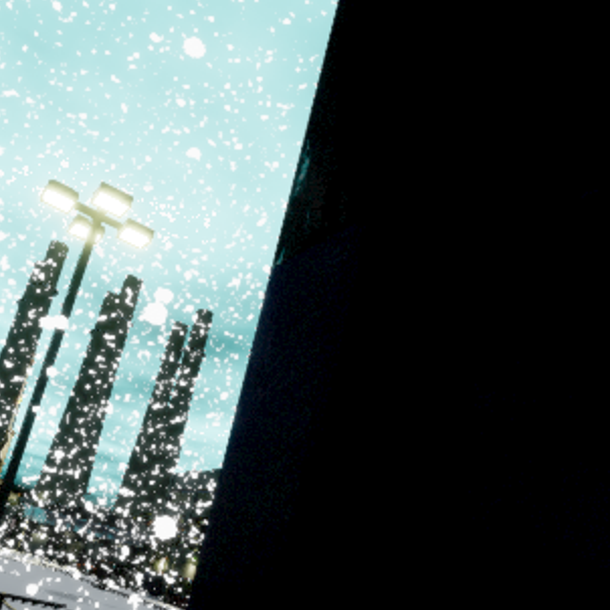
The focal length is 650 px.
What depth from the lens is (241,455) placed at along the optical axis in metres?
3.84

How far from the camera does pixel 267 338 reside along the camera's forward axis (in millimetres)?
4206

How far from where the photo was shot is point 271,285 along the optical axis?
4484mm

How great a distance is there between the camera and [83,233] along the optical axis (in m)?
15.1

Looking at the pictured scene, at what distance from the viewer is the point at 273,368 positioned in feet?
13.0

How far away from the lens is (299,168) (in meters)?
4.91

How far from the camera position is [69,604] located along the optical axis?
107ft

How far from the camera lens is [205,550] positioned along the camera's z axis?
3718 millimetres

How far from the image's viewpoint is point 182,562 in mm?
53298
